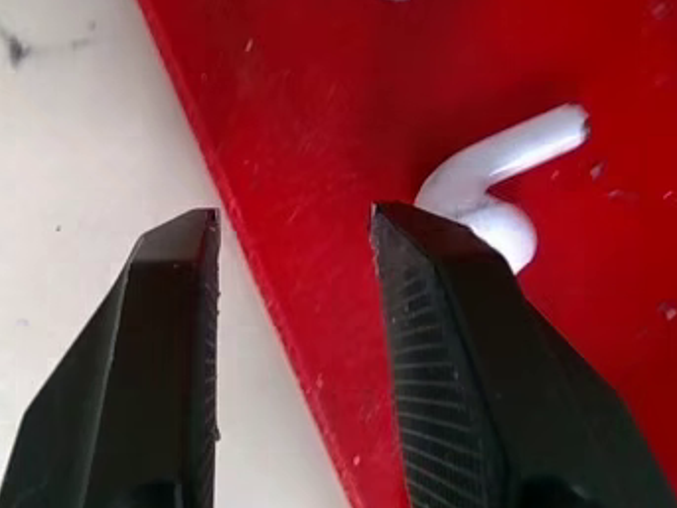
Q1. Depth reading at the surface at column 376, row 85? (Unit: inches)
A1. 4.9

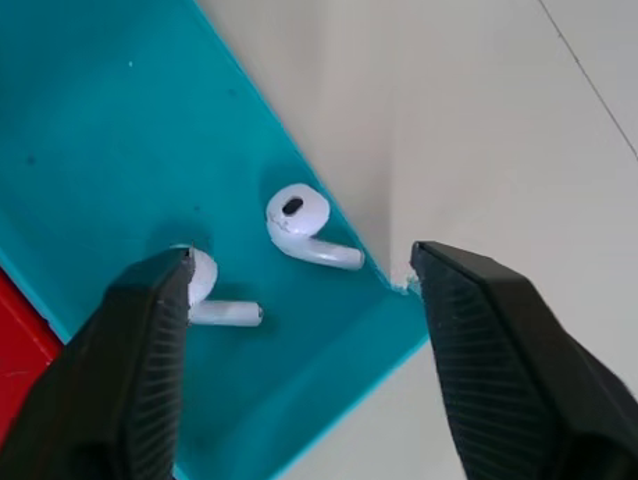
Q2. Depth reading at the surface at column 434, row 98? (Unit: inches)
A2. 6.6

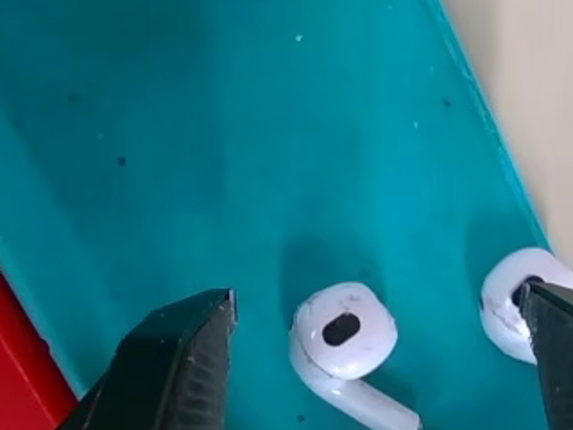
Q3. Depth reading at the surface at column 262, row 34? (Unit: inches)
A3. 5.7

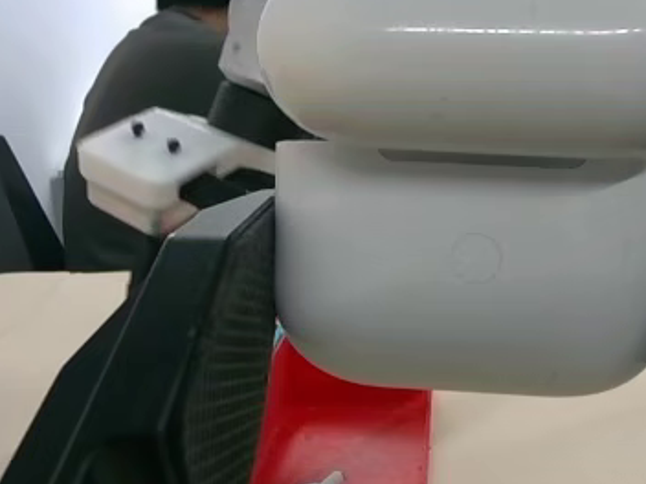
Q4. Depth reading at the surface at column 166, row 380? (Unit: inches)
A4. 2.6

